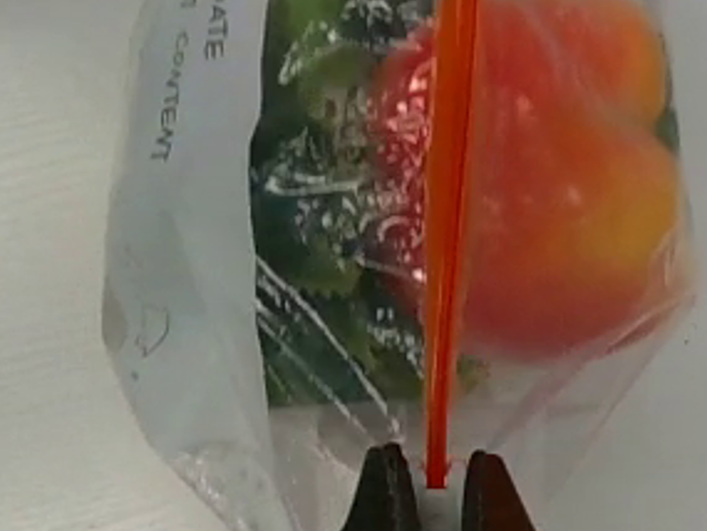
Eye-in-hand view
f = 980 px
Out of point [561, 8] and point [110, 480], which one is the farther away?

Point [110, 480].

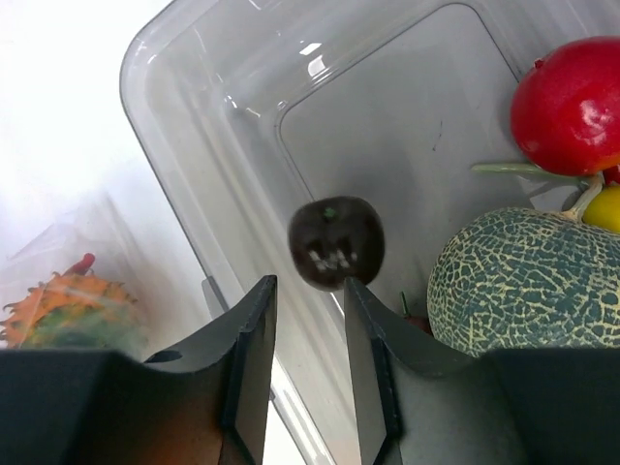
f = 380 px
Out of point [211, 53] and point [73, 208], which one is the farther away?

Point [73, 208].

